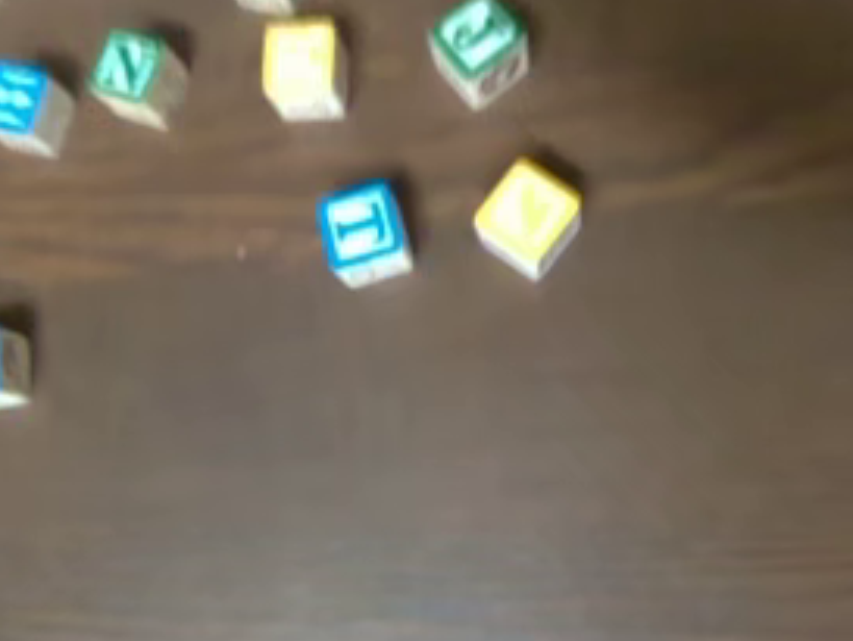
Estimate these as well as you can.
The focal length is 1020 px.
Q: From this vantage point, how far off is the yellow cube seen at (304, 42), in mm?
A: 428 millimeters
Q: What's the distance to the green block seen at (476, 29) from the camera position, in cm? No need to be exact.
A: 41 centimeters
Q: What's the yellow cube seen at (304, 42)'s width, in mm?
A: 34 millimeters
